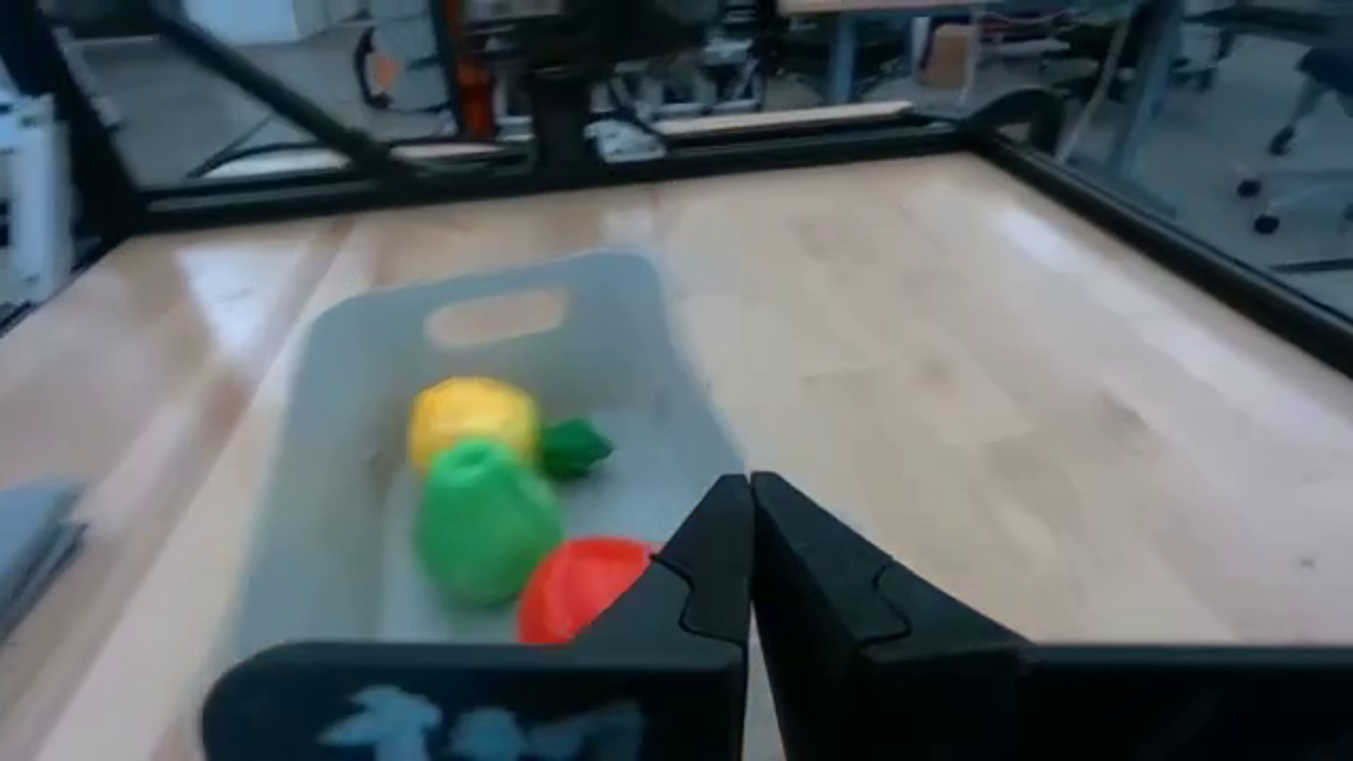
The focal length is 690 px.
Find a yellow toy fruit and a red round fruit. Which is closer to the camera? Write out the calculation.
Yellow toy fruit: pixel (468, 404), depth ≈ 26.8 cm
Red round fruit: pixel (595, 567), depth ≈ 20.0 cm
Comparison: 20.0 < 26.8
Closer to the camera: red round fruit
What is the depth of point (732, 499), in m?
0.092
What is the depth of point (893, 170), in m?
0.581
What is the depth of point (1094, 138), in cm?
277.7
